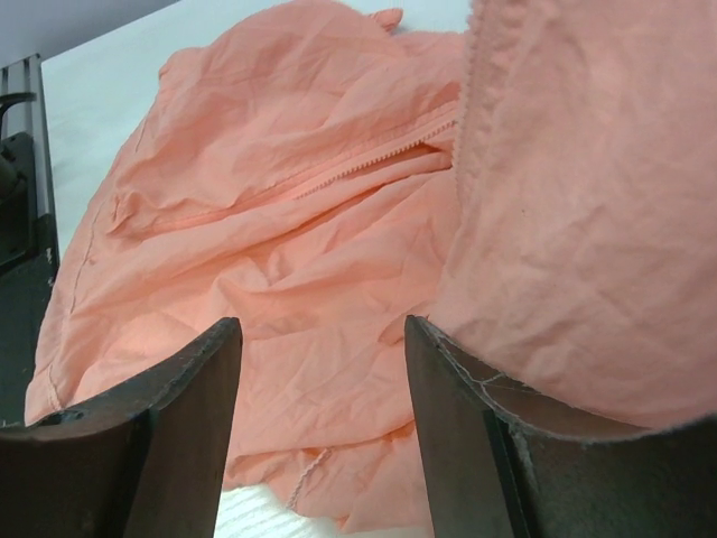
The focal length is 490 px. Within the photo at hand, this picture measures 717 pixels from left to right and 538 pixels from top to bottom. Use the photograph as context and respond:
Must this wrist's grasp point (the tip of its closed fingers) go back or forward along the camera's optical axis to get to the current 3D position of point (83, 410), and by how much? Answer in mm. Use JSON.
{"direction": "back", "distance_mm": 74}

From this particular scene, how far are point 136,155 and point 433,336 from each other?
30.5 centimetres

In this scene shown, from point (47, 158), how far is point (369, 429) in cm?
43.6

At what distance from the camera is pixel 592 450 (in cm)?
4.7

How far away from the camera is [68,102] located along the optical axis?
522mm

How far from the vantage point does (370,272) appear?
28.1 centimetres

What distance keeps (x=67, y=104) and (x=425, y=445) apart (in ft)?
1.879

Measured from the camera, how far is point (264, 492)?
239 mm

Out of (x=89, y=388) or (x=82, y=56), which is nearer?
(x=89, y=388)

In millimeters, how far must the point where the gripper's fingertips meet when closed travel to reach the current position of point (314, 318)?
133

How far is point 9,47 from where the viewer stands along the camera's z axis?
60.7 cm

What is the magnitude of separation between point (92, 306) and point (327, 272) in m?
0.156

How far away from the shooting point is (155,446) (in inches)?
2.90

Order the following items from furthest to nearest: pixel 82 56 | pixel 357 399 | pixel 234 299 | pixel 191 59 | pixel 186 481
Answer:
1. pixel 82 56
2. pixel 191 59
3. pixel 234 299
4. pixel 357 399
5. pixel 186 481

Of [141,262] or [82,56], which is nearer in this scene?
[141,262]

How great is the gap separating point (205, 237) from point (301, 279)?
7.7cm

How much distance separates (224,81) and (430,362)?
1.090 feet

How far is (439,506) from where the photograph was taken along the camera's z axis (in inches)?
4.22

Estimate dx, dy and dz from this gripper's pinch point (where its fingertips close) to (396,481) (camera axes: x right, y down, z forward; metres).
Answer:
(0.027, 0.073, 0.057)

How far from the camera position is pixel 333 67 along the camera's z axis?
372mm

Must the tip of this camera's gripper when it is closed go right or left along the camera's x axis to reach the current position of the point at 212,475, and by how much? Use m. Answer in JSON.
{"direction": "left", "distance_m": 0.022}

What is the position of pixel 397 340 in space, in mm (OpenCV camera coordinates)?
(19, 36, 249)

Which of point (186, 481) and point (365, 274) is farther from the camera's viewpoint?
point (365, 274)

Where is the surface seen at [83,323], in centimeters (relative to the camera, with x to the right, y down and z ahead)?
(-17.8, 3.5, 30.0)

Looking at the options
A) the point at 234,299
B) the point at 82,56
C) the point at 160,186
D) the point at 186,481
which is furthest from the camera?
the point at 82,56

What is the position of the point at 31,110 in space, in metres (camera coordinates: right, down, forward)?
(-0.369, -0.179, 0.521)

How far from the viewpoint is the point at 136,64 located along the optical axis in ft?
1.784
